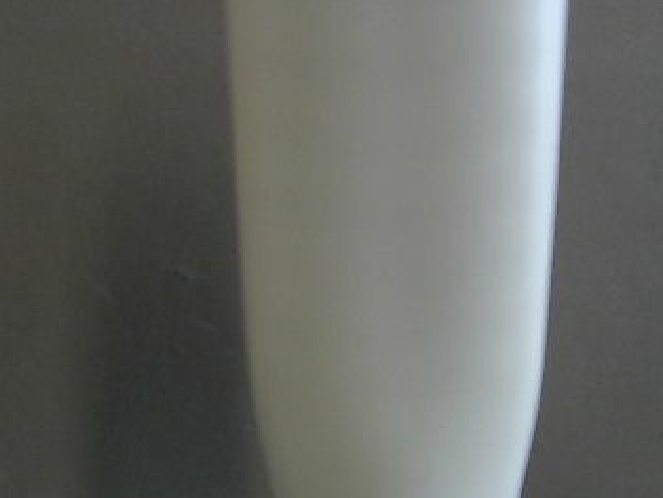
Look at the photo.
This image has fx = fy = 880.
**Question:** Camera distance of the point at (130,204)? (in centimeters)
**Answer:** Approximately 32.0cm.

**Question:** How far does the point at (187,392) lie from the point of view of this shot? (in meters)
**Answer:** Approximately 0.329m.

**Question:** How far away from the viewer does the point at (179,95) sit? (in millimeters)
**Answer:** Approximately 315mm.

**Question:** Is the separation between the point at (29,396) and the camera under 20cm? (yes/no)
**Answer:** No.

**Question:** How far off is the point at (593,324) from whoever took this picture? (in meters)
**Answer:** Approximately 0.326m.

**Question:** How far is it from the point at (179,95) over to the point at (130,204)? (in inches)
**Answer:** Approximately 1.7in.

